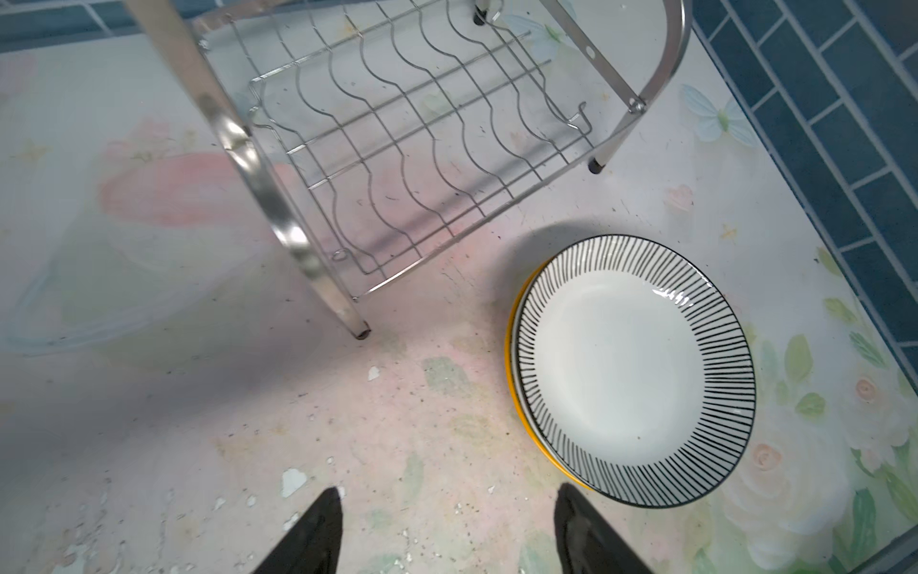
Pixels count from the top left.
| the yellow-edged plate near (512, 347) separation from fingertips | 16.8 centimetres |
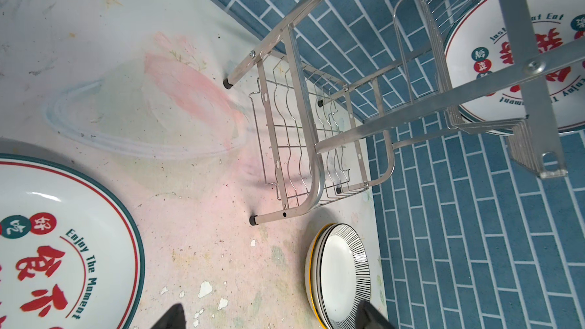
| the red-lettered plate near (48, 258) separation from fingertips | 22.8 centimetres |
